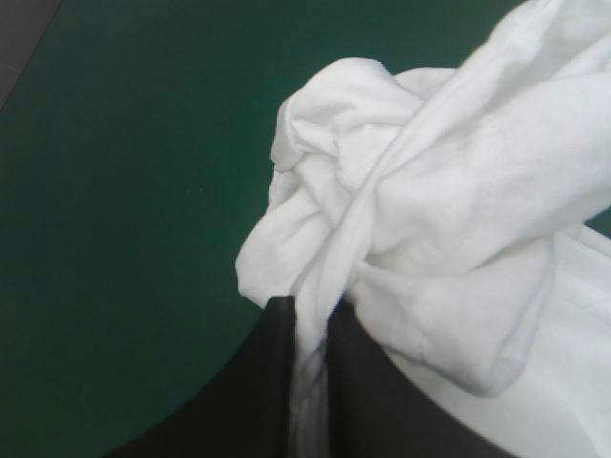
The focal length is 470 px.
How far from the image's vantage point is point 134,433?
0.315 m

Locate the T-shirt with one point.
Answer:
(458, 210)

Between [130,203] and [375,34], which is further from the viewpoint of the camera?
[130,203]

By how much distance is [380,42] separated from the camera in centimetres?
28.0

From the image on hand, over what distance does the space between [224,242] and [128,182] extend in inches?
4.97

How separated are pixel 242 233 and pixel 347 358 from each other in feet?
0.732

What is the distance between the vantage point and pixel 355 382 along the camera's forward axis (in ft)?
0.263

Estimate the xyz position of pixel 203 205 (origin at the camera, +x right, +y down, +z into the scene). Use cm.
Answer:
(-7.1, -0.1, 33.2)

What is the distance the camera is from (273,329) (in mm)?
98

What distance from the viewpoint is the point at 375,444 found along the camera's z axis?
62 mm

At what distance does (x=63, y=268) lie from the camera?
1.343ft

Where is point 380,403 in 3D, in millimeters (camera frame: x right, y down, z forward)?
(12, 31, 74)

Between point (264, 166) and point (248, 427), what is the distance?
0.821 ft

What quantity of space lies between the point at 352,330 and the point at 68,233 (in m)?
0.387

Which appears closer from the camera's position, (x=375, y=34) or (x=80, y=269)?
(x=375, y=34)

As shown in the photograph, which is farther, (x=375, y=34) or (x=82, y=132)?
(x=82, y=132)

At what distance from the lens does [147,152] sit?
1.258 feet

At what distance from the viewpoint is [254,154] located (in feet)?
1.039
